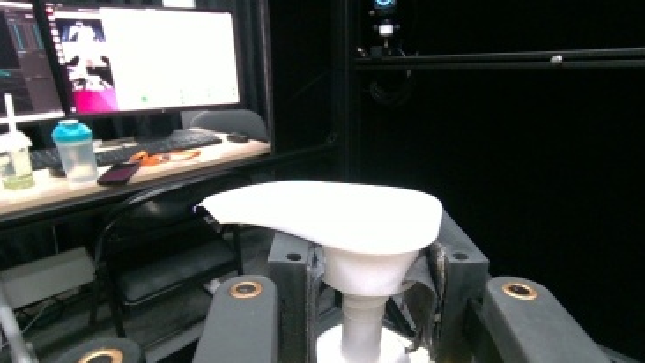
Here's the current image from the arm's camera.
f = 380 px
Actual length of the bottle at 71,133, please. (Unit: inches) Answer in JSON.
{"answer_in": 6.3}
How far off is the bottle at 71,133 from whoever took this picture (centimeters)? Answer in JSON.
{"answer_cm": 98.4}
